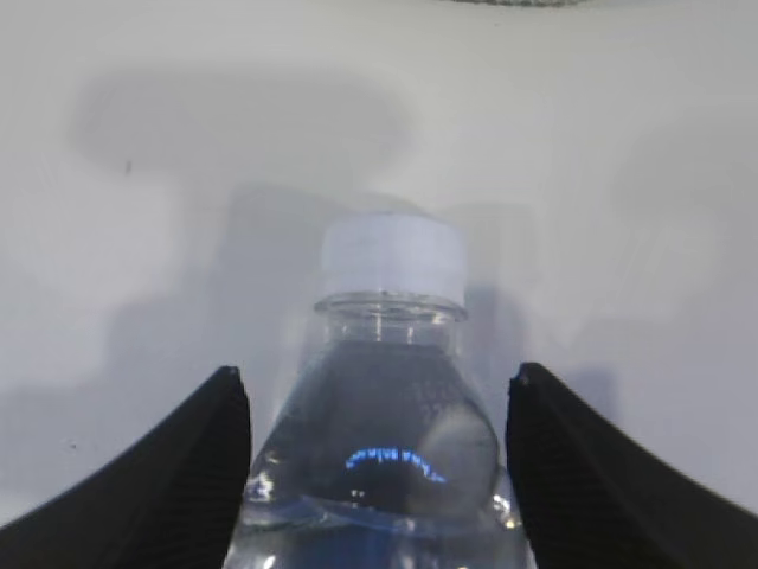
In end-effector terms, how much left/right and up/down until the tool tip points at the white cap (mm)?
left by 0 and up by 28
